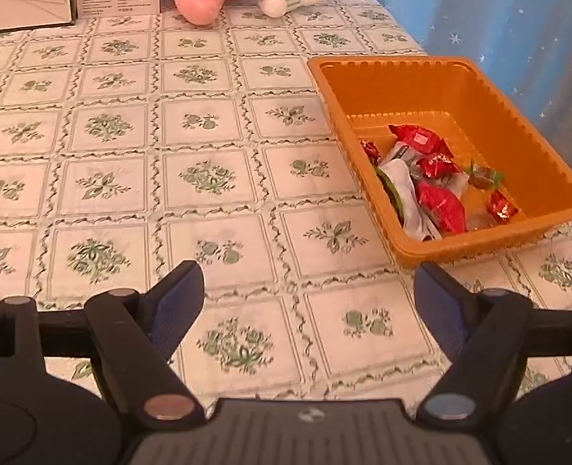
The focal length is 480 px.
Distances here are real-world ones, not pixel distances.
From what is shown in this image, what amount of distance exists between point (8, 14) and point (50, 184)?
0.366m

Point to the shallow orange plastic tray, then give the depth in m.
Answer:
[547,168], 0.421 m

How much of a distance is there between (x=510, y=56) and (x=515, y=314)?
1159 mm

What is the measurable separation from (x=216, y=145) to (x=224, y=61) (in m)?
0.168

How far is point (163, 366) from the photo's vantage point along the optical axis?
0.075 meters

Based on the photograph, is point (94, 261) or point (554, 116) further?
point (554, 116)

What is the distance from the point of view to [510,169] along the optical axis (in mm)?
469

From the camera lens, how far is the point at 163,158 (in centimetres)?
46.1

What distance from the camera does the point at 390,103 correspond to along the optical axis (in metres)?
0.537

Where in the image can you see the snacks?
(428,181)

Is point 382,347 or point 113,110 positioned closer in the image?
point 382,347

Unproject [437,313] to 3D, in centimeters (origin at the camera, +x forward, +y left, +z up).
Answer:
(11.9, -3.9, -2.2)

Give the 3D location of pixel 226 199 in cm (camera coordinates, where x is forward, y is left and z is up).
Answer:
(43.5, 5.4, 2.9)

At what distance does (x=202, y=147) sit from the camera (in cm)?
47.5

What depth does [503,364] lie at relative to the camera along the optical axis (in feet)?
0.237

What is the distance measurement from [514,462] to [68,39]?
0.703 meters

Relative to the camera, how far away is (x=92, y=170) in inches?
17.28

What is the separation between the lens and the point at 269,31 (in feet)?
2.142

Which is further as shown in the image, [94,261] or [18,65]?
[18,65]
